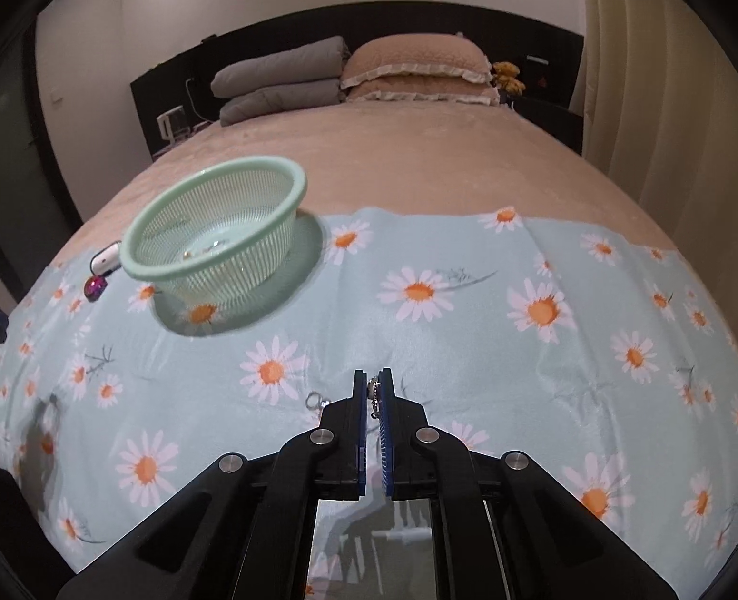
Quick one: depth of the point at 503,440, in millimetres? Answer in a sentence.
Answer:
The point at 503,440 is at a depth of 150 millimetres.
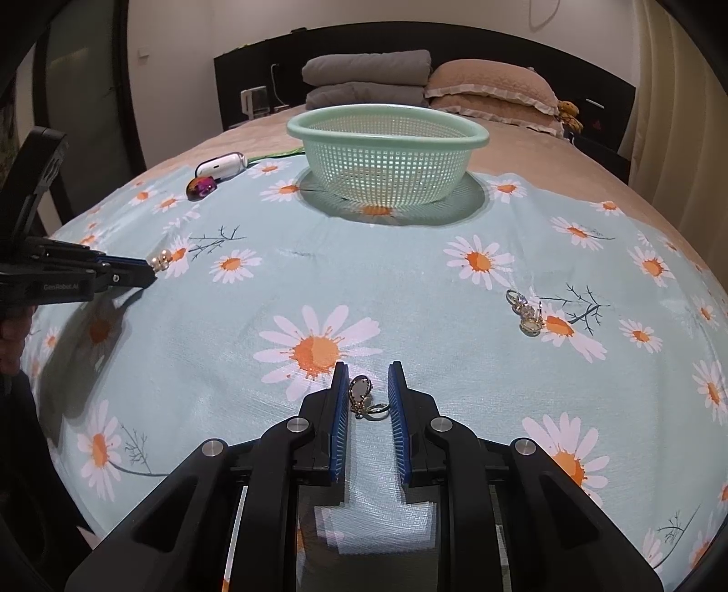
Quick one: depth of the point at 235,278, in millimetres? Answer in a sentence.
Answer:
The point at 235,278 is at a depth of 178 millimetres.
